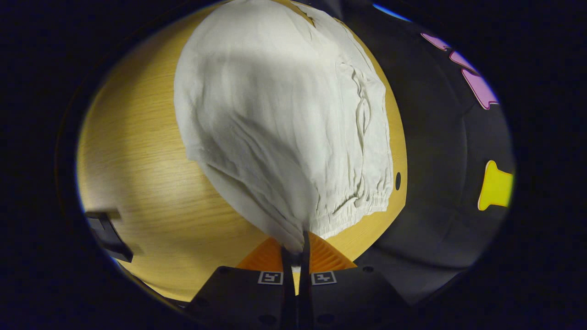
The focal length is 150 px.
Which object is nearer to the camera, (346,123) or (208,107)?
(208,107)

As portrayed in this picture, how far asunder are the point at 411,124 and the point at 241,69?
52.2 cm

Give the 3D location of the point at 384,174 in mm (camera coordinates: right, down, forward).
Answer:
(169, 13, 236)

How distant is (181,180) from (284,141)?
8.8 cm

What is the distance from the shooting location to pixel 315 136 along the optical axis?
0.136 m

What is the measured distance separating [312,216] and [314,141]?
8.2 cm

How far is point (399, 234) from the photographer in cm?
39.5

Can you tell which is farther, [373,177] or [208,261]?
[373,177]

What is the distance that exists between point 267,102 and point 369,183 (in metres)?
0.184

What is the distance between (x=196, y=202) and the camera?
0.085 meters

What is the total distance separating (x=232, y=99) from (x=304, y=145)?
76 mm

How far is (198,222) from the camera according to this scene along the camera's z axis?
8.5cm

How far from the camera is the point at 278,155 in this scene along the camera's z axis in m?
0.115

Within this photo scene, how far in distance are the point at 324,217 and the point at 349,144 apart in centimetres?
10.3

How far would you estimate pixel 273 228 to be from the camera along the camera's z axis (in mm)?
110

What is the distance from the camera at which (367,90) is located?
0.197 metres

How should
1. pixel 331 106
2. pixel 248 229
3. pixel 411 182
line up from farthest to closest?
pixel 411 182
pixel 331 106
pixel 248 229

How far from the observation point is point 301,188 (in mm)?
128

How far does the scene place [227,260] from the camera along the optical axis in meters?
0.094

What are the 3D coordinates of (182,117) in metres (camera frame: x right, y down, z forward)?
(-0.075, -0.039, 0.071)

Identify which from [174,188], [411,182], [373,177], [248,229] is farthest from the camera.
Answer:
[411,182]

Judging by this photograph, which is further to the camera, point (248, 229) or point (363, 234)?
point (363, 234)

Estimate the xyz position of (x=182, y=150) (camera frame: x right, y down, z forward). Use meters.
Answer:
(-0.077, -0.014, 0.079)
